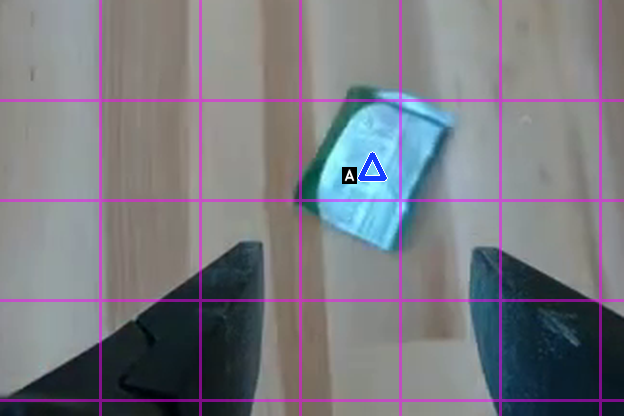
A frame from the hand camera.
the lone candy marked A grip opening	0.036 meters.
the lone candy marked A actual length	0.053 meters.
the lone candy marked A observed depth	0.209 meters.
